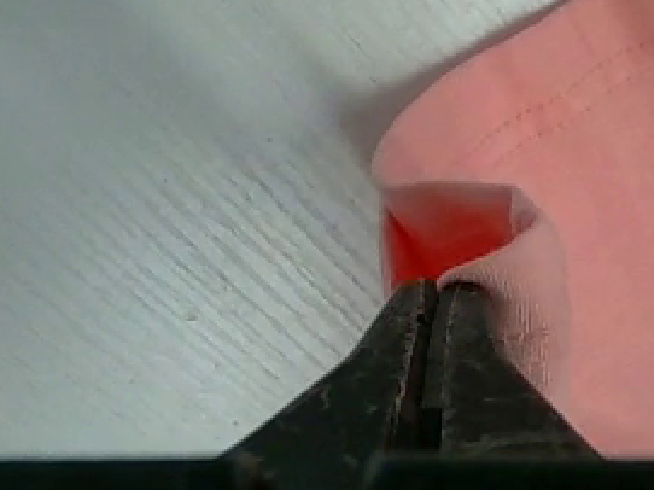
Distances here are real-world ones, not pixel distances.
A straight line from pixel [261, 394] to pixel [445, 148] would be 3 inches long.
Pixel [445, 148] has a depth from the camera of 8 inches.
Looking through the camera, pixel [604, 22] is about 8 inches away.
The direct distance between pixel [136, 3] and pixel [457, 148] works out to 3 inches.
